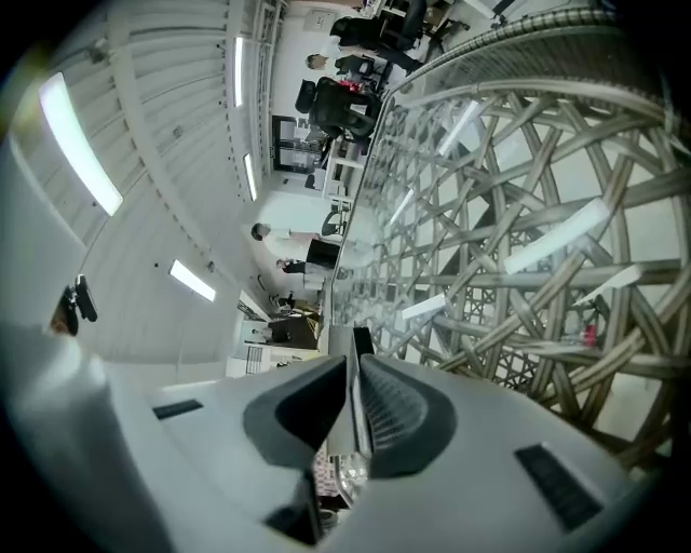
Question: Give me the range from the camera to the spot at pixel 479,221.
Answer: 0.10 metres

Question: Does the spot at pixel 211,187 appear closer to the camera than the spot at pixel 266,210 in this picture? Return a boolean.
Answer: True

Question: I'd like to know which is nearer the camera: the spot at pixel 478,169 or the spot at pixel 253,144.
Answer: The spot at pixel 478,169

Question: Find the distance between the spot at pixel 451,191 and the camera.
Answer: 0.12 metres

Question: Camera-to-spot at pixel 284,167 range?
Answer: 4.57 metres

